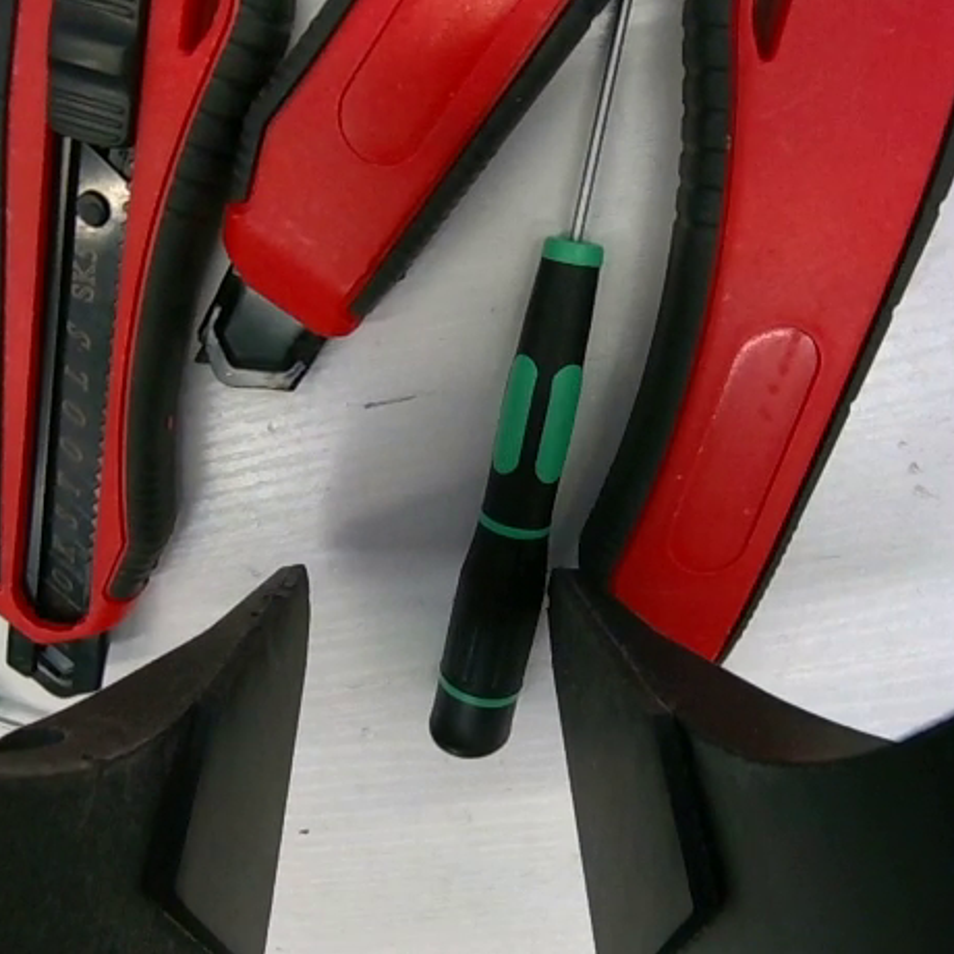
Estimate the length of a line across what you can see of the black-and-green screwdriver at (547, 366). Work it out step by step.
Physical size ≈ 1.1 cm
Opposite edges: (515, 360), (582, 374)
Apparent size = √((582 - 515)² + (374 - 360)²) = 68 px
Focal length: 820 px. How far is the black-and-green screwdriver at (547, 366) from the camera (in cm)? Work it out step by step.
Distance = focal length · physical size / apparent size = 820 · 1.1 / 68 = 13.3 cm
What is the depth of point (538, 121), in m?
0.128
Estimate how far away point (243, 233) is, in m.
0.125
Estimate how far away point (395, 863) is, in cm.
19.3
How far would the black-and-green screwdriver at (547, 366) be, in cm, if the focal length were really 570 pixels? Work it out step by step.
Distance = focal length · physical size / apparent size = 570 · 1.1 / 68 = 9.2 cm
